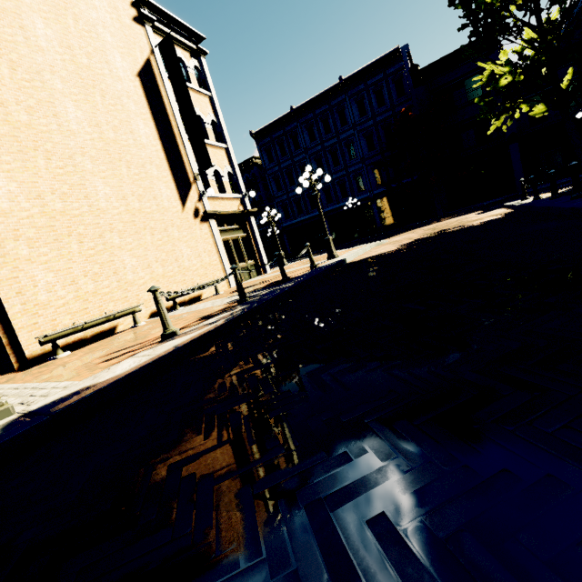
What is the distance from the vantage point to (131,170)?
9.88 meters

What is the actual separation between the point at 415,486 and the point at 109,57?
14.1 metres

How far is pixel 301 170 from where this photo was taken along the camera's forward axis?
96.5 ft

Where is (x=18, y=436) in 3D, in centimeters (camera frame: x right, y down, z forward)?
(-222, 118, 238)

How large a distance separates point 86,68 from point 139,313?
7.92 metres

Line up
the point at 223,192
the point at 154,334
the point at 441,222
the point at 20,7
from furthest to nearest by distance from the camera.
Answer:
the point at 441,222
the point at 223,192
the point at 20,7
the point at 154,334

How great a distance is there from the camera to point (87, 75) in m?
9.20

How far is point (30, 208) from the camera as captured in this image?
7324mm

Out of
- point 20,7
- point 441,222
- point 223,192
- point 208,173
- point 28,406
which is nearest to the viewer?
point 28,406

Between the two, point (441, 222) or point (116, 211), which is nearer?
point (116, 211)

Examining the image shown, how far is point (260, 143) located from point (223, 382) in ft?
107

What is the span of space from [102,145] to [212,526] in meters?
11.3

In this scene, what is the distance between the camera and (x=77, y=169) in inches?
332

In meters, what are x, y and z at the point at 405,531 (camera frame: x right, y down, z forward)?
(0.36, 0.75, 0.91)

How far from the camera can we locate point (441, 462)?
1107 mm

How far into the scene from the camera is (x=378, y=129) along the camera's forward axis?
25.1m

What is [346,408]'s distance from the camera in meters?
1.63

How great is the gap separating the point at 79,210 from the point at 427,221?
2137 cm

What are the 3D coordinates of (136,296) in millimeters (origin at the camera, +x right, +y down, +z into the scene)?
(-4891, 159, 9234)

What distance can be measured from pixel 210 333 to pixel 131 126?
31.9ft

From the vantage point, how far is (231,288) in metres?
12.3

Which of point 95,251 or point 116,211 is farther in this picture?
point 116,211

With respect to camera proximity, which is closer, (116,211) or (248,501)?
(248,501)
